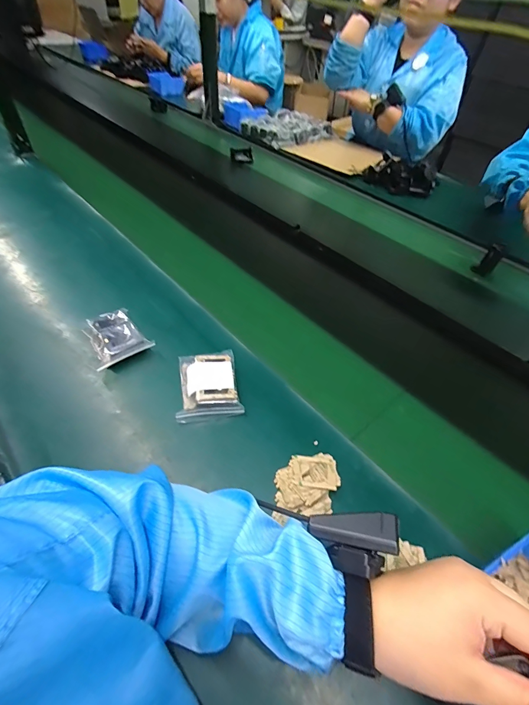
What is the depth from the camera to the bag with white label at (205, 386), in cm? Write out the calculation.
Edge pixels: (175, 417), (243, 406)
Physical size parallel to the image plane ≈ 10.2 cm
Apparent size = √((243 − 175)² + (417 − 406)²) = 69 px
Focal length ≈ 340 px
Depth = focal length × physical size ÷ apparent size = 340 × 10.2 ÷ 69 = 50.3 cm
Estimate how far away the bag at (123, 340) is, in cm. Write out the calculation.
Edge pixels: (97, 369), (154, 342)
Physical size parallel to the image plane ≈ 10.3 cm
Apparent size = √((154 − 97)² + (369 − 342)²) = 63 px
Depth = focal length × physical size ÷ apparent size = 340 × 10.3 ÷ 63 = 55.6 cm
